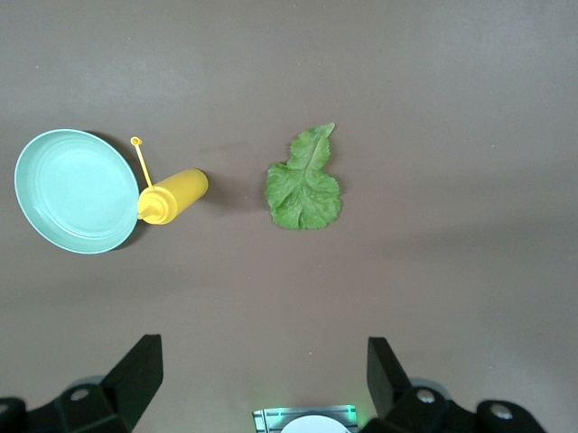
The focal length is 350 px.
A point one quarter of the way from the yellow bottle at (165,198) toward the leaf lies on which side of the yellow bottle at (165,198), left or right?
Options: left | right
-> right
In a left-right mirrored copy of the photo, which side of the leaf is the yellow bottle at (165,198) on, right or left?
Options: left | right
-> right
